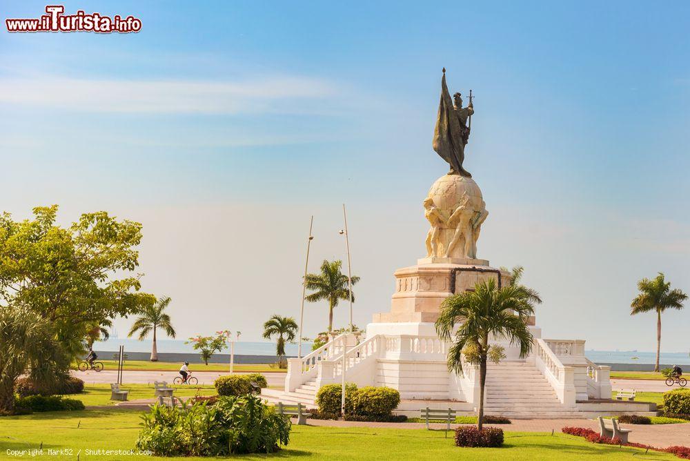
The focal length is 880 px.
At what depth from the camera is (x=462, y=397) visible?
34000 millimetres

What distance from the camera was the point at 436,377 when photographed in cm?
3488

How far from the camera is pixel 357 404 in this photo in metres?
30.5

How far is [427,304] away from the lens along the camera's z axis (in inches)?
1565

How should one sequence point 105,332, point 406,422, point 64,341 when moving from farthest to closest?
point 105,332 > point 64,341 > point 406,422

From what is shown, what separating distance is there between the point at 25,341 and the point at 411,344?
14666mm

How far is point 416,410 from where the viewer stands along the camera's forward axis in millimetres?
32000

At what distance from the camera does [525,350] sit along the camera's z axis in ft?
81.6

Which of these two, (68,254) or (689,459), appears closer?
(689,459)

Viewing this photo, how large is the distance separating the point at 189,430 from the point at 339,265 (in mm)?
48952

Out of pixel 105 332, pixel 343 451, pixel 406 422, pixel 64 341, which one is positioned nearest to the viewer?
pixel 343 451

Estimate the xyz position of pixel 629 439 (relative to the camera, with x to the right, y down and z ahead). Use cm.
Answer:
(867, 638, 2677)

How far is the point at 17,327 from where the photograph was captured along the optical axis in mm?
29891

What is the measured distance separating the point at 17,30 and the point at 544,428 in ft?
68.1

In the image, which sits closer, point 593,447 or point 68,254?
point 593,447

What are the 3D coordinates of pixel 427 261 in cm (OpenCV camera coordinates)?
(392, 149, 4175)

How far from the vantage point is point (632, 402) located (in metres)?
34.9

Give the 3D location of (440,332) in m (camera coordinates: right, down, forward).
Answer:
(3.20, 3.41, 29.45)

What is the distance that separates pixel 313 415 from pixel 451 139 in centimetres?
1877

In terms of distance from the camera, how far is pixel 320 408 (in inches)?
1227

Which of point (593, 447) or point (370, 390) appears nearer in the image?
point (593, 447)

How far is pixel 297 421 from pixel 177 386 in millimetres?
17623

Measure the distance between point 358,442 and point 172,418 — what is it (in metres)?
5.62
